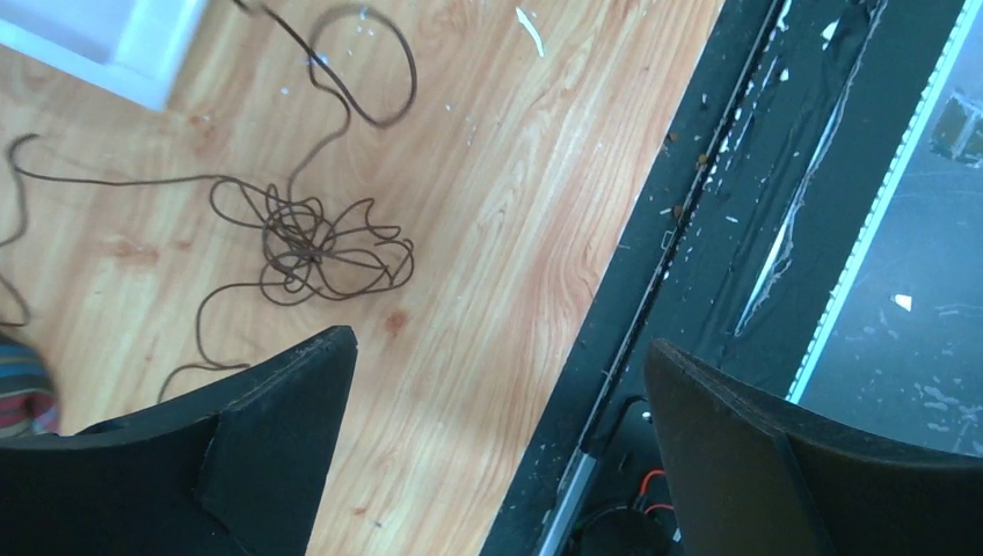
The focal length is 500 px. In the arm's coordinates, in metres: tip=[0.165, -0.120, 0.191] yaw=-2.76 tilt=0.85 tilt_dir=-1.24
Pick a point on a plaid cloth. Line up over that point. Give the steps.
Plaid cloth: at (29, 410)
Going straight down, the gripper lands at: (485, 303)
Error right in the picture ≈ -0.273 m
Error up in the picture ≈ -0.067 m
Picture right, in the arm's axes = (cos(yaw), sin(yaw)) = (cos(-2.76), sin(-2.76)) = (-0.928, -0.372)
Picture up, in the arm's axes = (-sin(yaw), cos(yaw)) = (0.372, -0.928)
Move = error right * picture right + error up * picture up = -0.273 * (-0.928, -0.372) + (-0.067) * (0.372, -0.928) = (0.228, 0.164) m
New position = tip + move = (0.165, -0.120) + (0.228, 0.164) = (0.393, 0.044) m
Length of the move = sqrt(0.228^2 + 0.164^2) = 0.281 m
Lined up before the move (within 0.02 m)? 0.281 >= 0.02, so no
